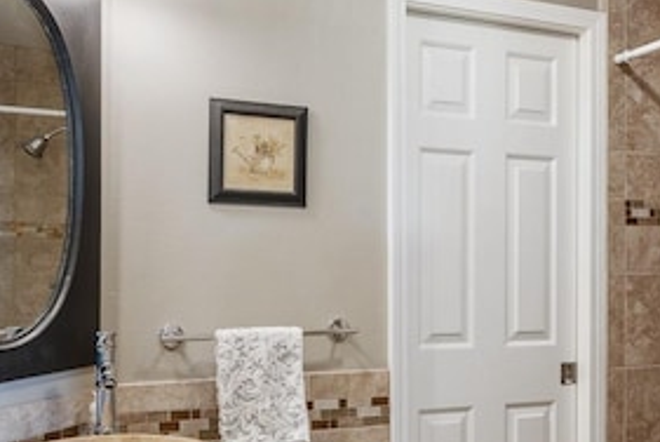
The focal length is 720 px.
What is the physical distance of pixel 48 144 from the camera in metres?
1.64

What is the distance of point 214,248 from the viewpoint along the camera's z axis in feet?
6.37

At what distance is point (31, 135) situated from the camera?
1600mm

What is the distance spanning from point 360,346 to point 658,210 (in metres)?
1.17

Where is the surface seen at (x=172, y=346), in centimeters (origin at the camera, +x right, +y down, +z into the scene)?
(-42, 34, 188)

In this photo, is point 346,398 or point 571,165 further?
point 571,165

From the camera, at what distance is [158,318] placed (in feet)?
6.14

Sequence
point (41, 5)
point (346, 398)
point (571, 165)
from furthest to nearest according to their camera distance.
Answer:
point (571, 165) → point (346, 398) → point (41, 5)

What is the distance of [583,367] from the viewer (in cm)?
233

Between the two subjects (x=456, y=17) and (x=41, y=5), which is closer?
(x=41, y=5)

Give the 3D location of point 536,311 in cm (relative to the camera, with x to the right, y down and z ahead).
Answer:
(68, 30, 233)

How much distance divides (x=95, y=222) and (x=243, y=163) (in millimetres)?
433

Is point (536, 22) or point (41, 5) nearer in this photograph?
point (41, 5)

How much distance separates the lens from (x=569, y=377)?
235 centimetres

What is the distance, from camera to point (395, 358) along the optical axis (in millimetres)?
2095

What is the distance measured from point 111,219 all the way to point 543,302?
1.39m

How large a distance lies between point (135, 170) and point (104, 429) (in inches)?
25.9

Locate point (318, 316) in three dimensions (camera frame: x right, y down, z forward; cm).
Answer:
(-3, 28, 203)

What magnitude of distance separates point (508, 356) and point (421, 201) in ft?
1.92

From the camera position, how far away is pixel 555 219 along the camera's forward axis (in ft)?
7.77

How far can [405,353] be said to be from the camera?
2.11m

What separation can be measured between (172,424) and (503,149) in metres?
1.32

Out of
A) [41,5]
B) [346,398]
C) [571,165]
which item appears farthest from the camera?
[571,165]
